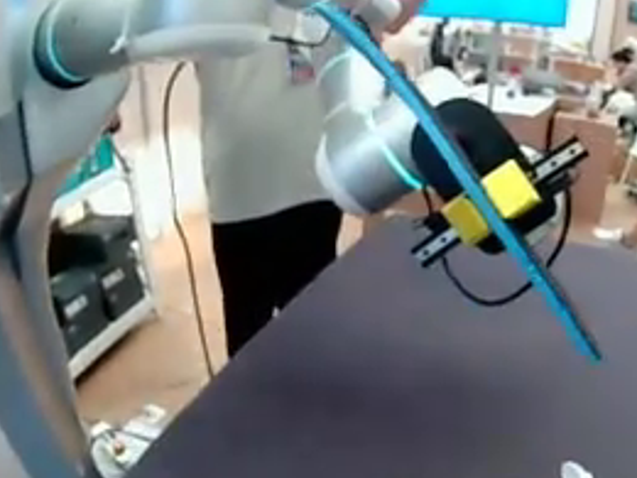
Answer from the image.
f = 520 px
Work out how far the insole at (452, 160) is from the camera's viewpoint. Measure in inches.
The insole at (452, 160) sits about 9.2 in away.

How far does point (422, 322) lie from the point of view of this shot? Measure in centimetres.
Estimated at 69.9 cm.

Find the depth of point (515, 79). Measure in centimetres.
Roughly 351.9 cm.

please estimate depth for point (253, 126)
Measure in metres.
It's roughly 0.998 m from the lens.

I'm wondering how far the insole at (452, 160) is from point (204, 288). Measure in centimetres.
Roughly 238.2 cm.

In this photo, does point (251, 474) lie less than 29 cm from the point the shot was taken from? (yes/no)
no

